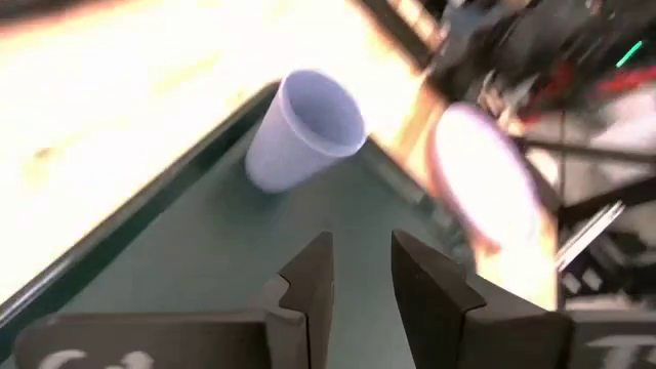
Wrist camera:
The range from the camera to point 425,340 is 77 millimeters.
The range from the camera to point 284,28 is 445 millimeters.
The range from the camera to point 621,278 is 706 millimeters.
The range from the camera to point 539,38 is 436 millimeters.
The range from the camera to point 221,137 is 306 millimeters.
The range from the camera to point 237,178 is 318 millimeters.
